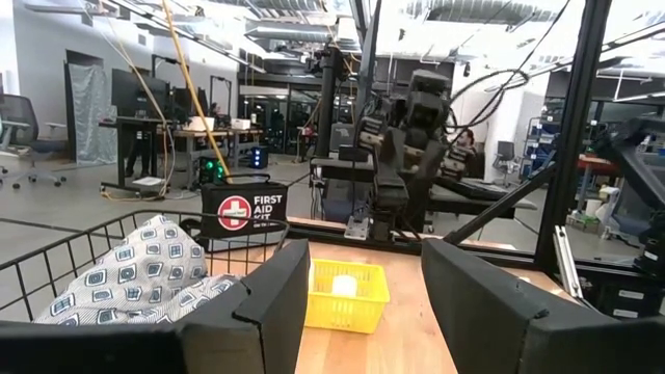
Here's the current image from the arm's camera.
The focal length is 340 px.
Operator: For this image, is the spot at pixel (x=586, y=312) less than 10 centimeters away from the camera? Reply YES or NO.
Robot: YES
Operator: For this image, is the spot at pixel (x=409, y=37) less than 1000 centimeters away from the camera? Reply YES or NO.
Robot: YES
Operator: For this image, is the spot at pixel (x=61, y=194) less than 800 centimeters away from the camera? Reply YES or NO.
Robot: YES
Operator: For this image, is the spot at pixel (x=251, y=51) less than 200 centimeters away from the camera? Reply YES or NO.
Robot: NO
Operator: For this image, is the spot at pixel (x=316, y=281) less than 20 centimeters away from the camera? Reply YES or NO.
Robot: NO
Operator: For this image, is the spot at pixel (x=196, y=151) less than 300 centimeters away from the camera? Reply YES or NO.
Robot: NO
